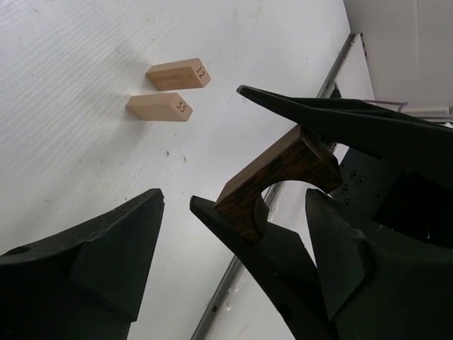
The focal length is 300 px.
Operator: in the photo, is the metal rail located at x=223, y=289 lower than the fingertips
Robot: Yes
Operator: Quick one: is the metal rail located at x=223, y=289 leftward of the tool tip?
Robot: Yes
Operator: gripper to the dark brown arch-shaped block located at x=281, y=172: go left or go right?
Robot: right
